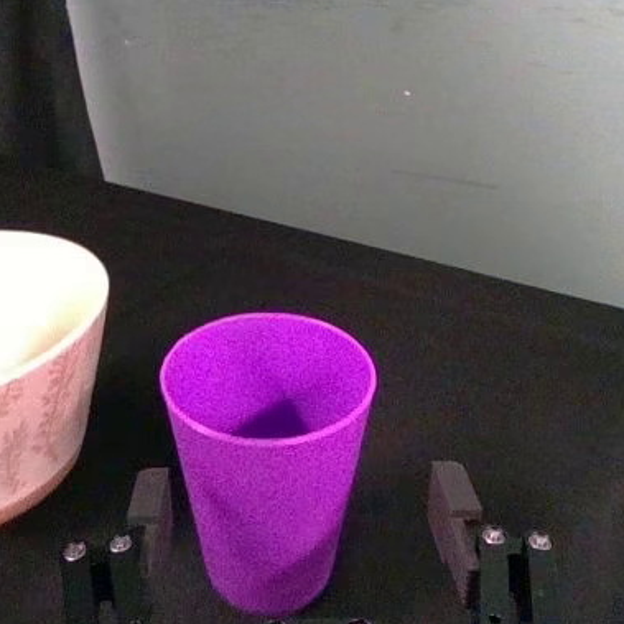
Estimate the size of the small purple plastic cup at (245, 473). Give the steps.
Actual size ≈ 9.6 cm
Edges: (218, 591), (283, 314)
Size in pixels = sqrt((283 - 218)^2 + (591 - 314)^2) = 285 px
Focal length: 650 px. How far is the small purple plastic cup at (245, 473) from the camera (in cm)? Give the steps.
Distance = focal length * actual size / size in pixels = 650 * 9.6 / 285 = 21.9 cm
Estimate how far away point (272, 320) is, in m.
0.22
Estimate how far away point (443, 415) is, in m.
0.30
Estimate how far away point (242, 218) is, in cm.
50.3
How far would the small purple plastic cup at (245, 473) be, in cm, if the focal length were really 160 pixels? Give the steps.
Distance = focal length * actual size / size in pixels = 160 * 9.6 / 285 = 5.4 cm
